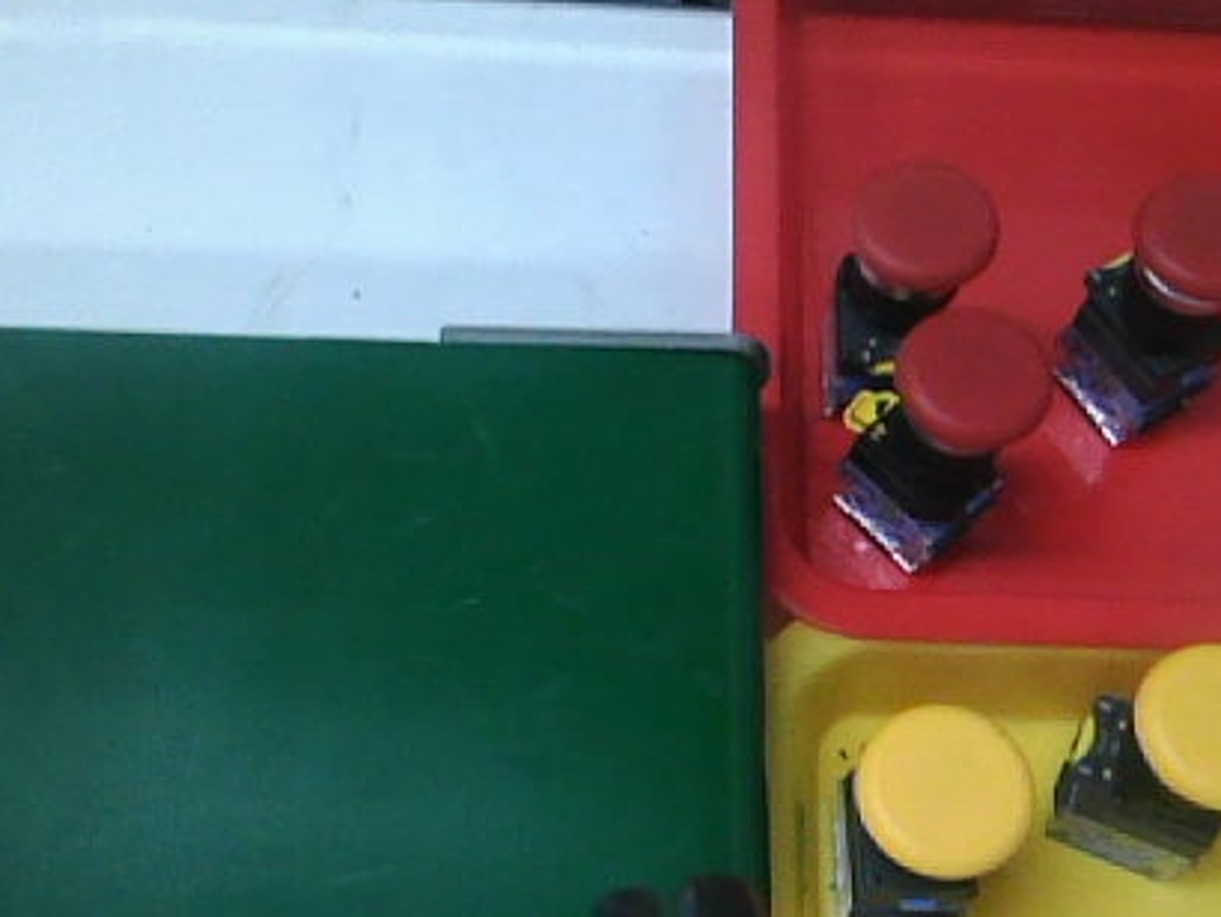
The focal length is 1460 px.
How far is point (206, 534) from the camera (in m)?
0.329
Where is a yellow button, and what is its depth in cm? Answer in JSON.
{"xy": [945, 784], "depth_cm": 30.8}
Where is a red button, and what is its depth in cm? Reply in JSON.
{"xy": [924, 218], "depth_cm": 36.2}
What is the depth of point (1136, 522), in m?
0.416
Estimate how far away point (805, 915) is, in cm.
36.4
